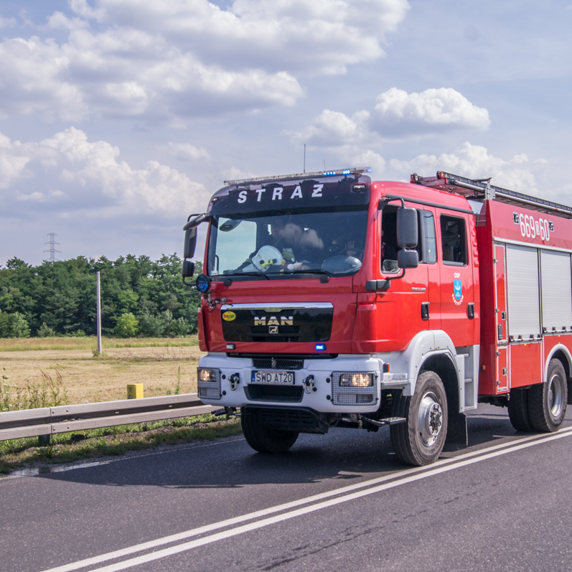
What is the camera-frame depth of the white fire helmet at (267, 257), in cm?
739.5
